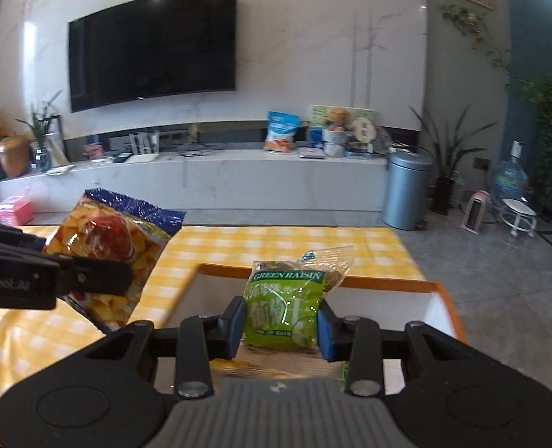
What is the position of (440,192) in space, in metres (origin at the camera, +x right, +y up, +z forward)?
(1.057, 0.212, 1.677)

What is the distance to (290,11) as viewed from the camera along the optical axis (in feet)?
4.69

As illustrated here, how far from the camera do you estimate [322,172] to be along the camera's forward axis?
1639mm

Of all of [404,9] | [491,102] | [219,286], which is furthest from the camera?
[491,102]

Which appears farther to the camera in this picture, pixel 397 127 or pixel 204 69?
pixel 397 127

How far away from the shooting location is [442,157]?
1681mm

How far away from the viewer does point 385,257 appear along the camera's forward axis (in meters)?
0.56

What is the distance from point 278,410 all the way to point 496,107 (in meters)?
2.41

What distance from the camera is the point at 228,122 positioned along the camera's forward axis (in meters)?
1.78

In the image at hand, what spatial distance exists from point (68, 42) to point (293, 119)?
170.5cm

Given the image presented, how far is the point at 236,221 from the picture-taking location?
5.305 feet

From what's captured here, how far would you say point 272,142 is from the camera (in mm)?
1757

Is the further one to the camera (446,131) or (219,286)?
(446,131)

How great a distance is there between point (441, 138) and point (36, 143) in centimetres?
296.3

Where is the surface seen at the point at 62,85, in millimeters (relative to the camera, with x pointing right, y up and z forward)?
(-1564, 1037, 1550)

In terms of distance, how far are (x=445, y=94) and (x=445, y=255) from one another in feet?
3.67

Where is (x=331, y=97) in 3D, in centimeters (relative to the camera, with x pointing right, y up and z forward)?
(34.0, 78.2, 167.4)

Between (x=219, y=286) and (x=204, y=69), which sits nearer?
(x=219, y=286)

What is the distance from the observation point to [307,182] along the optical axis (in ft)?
5.47

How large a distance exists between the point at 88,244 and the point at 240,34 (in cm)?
178.4

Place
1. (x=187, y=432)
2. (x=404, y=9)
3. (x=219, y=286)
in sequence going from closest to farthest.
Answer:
1. (x=187, y=432)
2. (x=219, y=286)
3. (x=404, y=9)

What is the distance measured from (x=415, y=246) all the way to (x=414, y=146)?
766mm

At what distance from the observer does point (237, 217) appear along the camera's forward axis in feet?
5.47
